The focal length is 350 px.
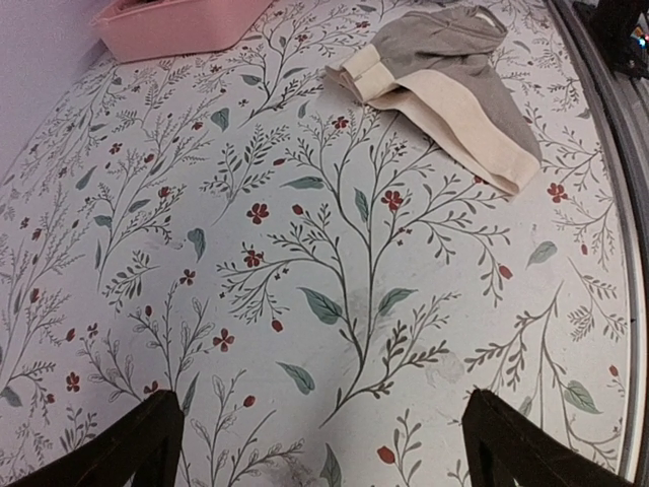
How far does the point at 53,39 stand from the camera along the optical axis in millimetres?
357

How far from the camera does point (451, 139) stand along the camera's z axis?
0.241 m

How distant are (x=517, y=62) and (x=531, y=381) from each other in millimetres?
316

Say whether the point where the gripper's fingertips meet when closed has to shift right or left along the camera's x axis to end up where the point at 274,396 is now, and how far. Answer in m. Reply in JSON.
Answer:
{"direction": "left", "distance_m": 0.028}

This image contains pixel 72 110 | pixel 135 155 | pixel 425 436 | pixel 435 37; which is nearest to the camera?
pixel 425 436

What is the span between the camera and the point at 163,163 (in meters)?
0.288

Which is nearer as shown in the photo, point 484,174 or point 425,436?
point 425,436

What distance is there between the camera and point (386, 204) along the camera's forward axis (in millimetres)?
236

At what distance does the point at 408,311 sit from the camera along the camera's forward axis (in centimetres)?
19.9

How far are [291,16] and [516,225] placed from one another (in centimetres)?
37.7

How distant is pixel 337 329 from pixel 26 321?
0.283 m

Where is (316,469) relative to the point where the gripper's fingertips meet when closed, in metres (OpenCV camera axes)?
(-0.003, 0.076, 0.069)

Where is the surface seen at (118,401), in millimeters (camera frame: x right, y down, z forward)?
(-140, 112, 192)

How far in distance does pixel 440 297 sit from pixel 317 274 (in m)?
0.078

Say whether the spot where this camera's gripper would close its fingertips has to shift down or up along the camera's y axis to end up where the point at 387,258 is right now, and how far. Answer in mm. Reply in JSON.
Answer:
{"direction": "up", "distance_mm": 40}

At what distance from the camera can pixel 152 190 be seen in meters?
0.274

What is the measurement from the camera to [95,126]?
1.126 ft

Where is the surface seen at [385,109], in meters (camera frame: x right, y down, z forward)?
(0.055, -0.112, 0.279)

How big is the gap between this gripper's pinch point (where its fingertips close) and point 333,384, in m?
0.097

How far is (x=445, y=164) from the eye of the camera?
9.63 inches

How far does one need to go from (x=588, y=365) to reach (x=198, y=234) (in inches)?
11.19

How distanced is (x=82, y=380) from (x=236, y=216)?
0.175m

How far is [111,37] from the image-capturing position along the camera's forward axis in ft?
1.170

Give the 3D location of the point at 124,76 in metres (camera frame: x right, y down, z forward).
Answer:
(-0.274, -0.226, 0.390)

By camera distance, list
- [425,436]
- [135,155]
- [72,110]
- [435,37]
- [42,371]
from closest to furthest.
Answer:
[425,436]
[42,371]
[435,37]
[135,155]
[72,110]

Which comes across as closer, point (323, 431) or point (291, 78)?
point (323, 431)

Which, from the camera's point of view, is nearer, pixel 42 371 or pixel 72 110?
pixel 42 371
